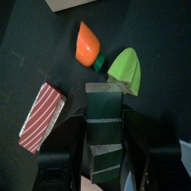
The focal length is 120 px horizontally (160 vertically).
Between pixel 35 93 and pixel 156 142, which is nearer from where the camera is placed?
pixel 156 142

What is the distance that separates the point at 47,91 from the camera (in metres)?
0.164

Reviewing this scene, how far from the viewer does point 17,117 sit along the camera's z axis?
19.2cm

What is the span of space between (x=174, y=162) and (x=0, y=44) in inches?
9.56

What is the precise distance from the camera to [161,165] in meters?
0.070

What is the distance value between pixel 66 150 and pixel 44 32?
163 millimetres

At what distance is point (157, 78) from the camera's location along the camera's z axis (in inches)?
8.05

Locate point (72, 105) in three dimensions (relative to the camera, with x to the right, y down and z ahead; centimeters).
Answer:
(-3.7, 1.2, 19.7)

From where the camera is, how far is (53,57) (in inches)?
7.44

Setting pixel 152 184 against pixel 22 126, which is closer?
pixel 152 184

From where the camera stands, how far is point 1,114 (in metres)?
0.190

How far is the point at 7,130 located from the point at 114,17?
8.76 inches

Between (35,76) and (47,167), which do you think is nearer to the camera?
(47,167)

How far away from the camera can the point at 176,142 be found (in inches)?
2.85

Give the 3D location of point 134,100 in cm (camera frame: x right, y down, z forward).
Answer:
(6.9, 0.6, 20.6)

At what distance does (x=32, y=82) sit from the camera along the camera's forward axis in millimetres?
191

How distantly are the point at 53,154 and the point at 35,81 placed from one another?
0.147m
